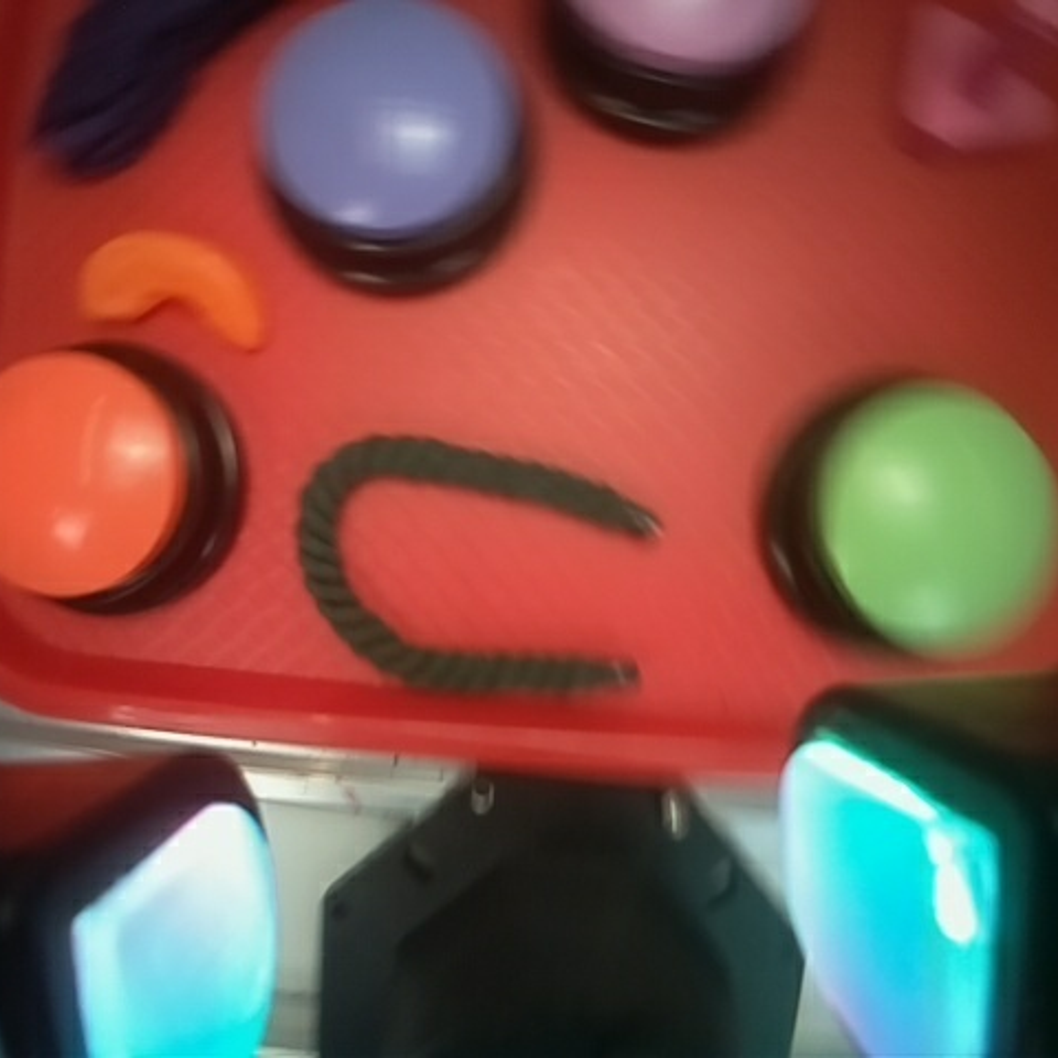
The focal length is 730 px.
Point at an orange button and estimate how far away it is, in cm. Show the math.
Position in the image: (69, 468)
Edges: (69, 351), (69, 596)
Span in pixels = 596 − 351 = 245 px
True span ≈ 6.9 cm
Distance from the camera = focal length × true span / span in pixels = 730 × 6.9 / 245 = 20.6 cm
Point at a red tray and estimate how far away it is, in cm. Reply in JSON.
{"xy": [682, 298], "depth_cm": 22.7}
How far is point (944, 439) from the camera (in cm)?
19.2
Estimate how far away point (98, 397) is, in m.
0.20
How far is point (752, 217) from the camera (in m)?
0.23
